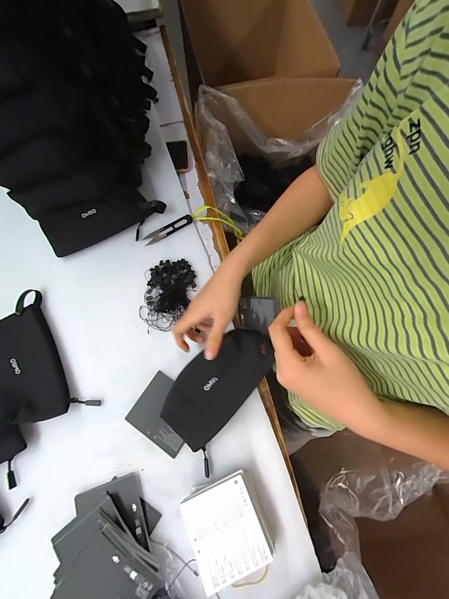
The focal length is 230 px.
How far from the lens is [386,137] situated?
196mm

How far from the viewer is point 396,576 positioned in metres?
0.715

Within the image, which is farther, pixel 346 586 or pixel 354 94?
pixel 354 94

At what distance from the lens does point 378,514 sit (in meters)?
0.459

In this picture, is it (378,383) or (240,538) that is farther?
(240,538)

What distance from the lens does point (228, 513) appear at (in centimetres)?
30.7

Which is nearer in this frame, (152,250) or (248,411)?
(248,411)

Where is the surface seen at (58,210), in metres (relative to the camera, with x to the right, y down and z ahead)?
(-0.283, -0.151, 0.392)

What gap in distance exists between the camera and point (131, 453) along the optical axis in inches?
14.00

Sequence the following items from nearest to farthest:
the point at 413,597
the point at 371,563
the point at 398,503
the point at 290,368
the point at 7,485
the point at 290,368 → the point at 7,485 → the point at 398,503 → the point at 413,597 → the point at 371,563

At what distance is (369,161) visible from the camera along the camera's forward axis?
0.214 metres

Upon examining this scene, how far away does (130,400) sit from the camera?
374 mm

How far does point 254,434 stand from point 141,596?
0.233m

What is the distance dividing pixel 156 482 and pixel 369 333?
36.3 cm

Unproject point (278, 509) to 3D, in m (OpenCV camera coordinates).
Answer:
(0.079, 0.305, 0.334)

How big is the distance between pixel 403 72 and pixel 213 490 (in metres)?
0.486

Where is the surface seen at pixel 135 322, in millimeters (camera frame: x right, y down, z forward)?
(-157, 41, 404)

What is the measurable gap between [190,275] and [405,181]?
32.1 centimetres

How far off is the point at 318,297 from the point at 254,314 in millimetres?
88

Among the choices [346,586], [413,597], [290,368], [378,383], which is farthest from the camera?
[413,597]

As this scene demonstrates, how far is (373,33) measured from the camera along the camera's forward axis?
1.540 meters

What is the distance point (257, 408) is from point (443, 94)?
0.390m

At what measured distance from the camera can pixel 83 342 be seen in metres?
0.396
